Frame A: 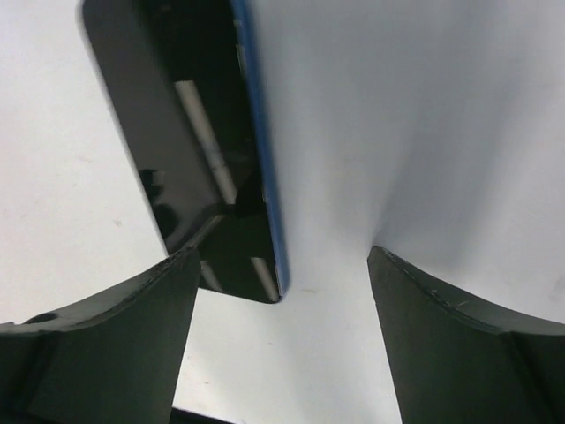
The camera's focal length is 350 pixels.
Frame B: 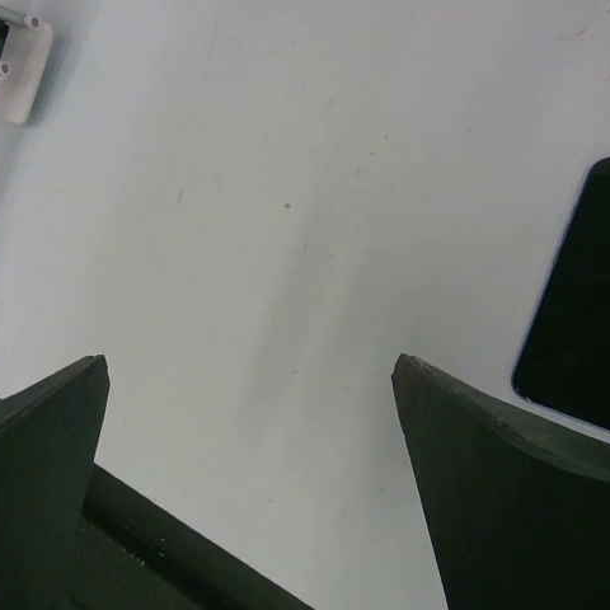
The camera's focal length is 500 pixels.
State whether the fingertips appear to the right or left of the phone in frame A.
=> right
